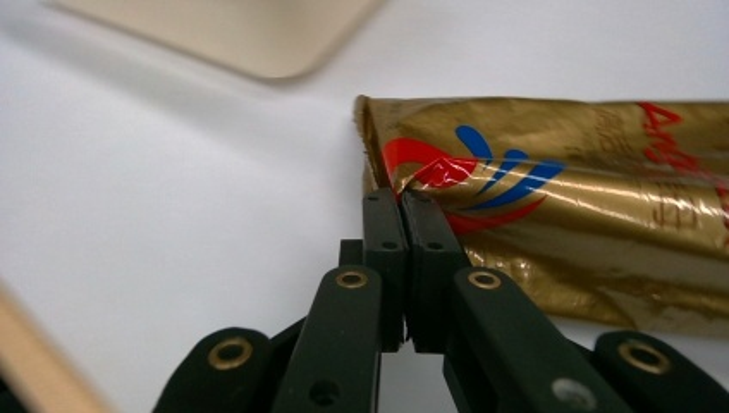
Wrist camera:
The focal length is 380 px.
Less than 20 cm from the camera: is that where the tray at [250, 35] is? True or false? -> true
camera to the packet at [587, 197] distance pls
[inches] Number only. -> 3.4
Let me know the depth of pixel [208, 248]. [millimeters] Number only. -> 134
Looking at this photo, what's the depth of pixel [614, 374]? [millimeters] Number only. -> 54
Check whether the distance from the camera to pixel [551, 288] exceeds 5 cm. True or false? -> true
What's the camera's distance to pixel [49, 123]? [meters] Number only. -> 0.175
